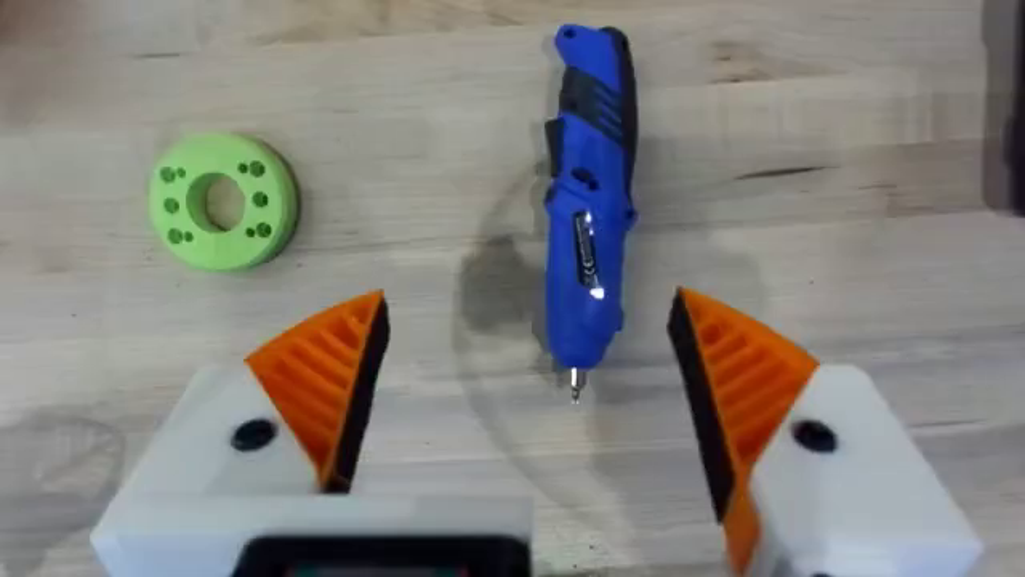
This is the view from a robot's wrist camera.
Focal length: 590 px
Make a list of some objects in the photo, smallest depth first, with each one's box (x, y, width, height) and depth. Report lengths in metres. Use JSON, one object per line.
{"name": "blue electric screwdriver", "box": [545, 24, 92, 378], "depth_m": 0.339}
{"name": "green plastic ring", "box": [149, 135, 149, 136], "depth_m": 0.367}

